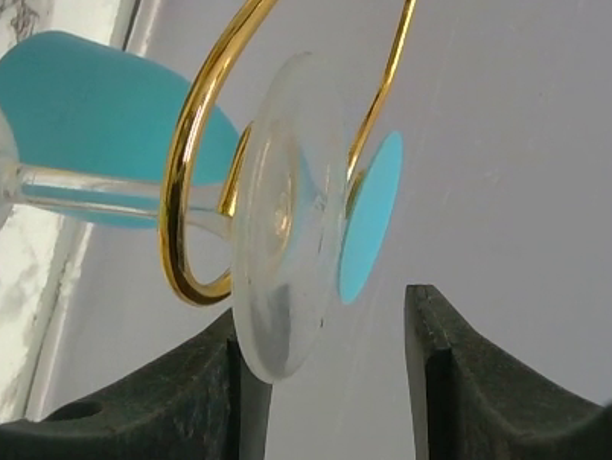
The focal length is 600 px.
> In this picture, how far from the camera is pixel (471, 369)?
A) 0.25m
B) 0.12m
C) 0.09m
D) 0.18m
C) 0.09m
> Distance to pixel (445, 131) exceeds distance to pixel (303, 236) by how much?
A) 0.59m
B) 0.28m
B) 0.28m
> What distance is pixel (181, 43) from the camera at?
A) 0.49m
B) 0.10m
C) 0.23m
A) 0.49m
> depth of pixel (592, 378) relative to the gold hook at (192, 156), how much more
A) 1.08m
B) 0.55m
C) 2.14m
D) 0.28m
D) 0.28m
> Give the depth of pixel (556, 235) relative to the camera.
A) 0.12m
B) 0.39m
C) 0.22m
D) 0.07m
B) 0.39m
> Estimate the camera's range to pixel (282, 334).
A) 0.12m
B) 0.07m
A) 0.12m
